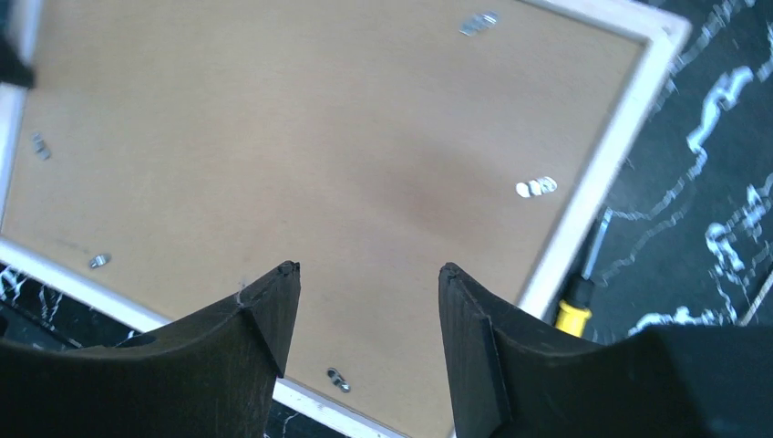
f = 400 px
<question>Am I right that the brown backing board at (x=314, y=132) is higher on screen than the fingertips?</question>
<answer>yes</answer>
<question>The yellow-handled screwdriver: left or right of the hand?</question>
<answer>right</answer>
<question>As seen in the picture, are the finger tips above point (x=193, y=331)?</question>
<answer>yes</answer>
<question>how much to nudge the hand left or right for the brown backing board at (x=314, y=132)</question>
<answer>left by 4.0 cm</answer>
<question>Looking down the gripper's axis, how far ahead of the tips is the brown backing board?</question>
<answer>14.3 cm</answer>
